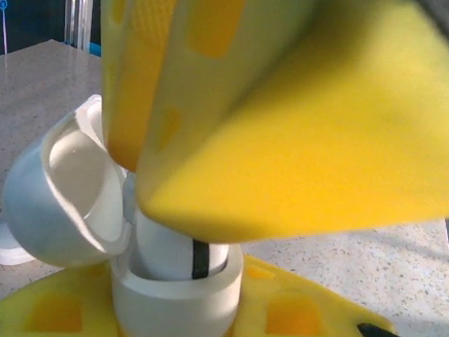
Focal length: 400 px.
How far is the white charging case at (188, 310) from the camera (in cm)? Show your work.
Real span ≈ 1.8 cm
Endpoints: (113, 284), (231, 325)
Apparent span = √((231 − 113)² + (325 − 284)²) = 125 px
Distance from the camera = focal length × real span ÷ apparent span = 400 × 1.8 ÷ 125 = 5.8 cm
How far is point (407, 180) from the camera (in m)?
0.035
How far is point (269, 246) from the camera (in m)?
0.400
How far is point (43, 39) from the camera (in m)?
0.767
